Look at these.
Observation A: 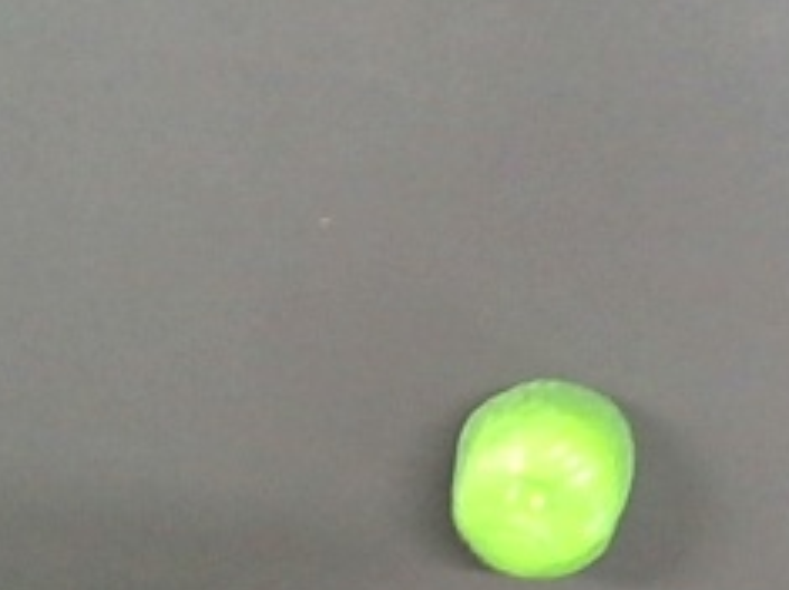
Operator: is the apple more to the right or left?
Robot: right
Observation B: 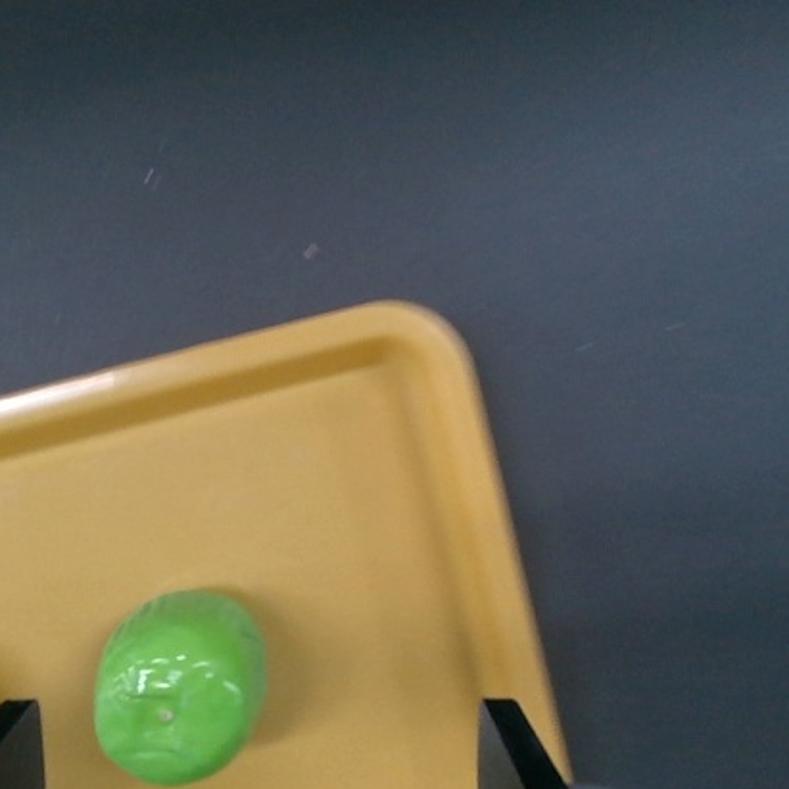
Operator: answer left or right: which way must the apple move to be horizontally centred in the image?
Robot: right
